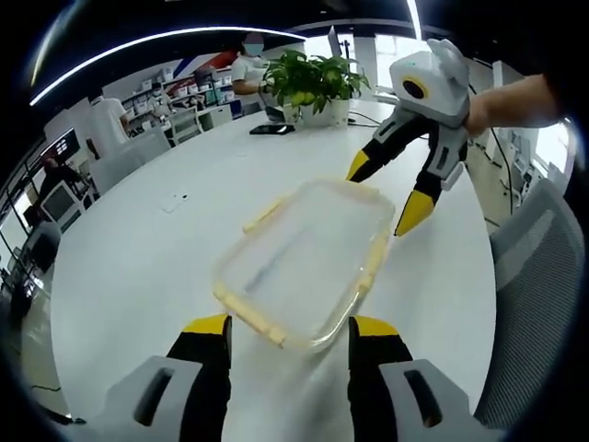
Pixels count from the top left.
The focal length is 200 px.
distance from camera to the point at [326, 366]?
roughly 13.7 centimeters
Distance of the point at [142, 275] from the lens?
roughly 22.6 centimeters
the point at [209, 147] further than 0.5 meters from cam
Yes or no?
yes
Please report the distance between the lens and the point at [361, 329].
roughly 9.2 centimeters
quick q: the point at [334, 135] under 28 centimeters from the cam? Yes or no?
no
